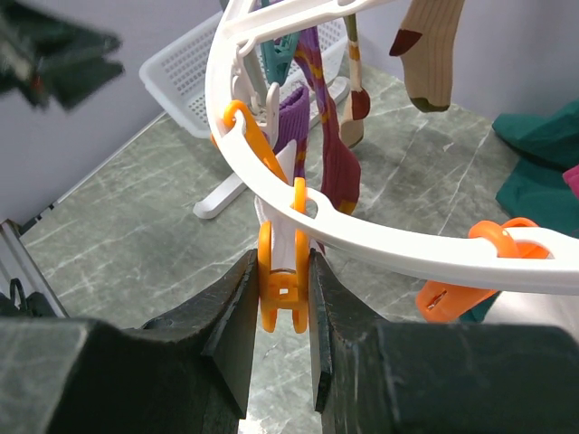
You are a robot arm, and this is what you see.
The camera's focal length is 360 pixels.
Sideways, where's the teal clip at pixel (276, 54) compared to the fingertips?
Left: 1.0 cm
sideways offset the orange plastic clip at pixel (443, 294) vs gripper
Right: 5.8 cm
What's the approach-axis offset to the teal clip at pixel (276, 54) from the fingertips?
16.4 cm
